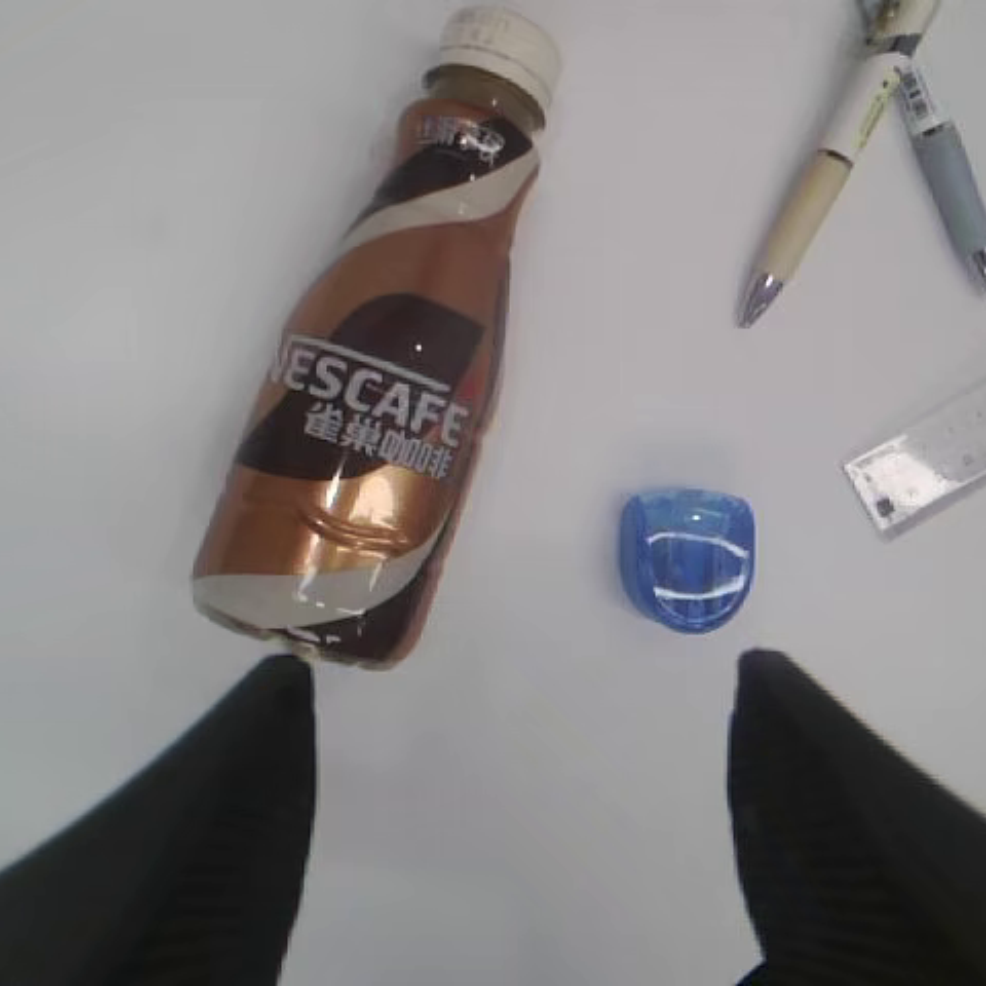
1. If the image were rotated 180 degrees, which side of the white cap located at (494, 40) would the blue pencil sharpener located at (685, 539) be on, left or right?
Left
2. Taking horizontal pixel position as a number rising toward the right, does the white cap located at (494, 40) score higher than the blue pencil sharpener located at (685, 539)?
No
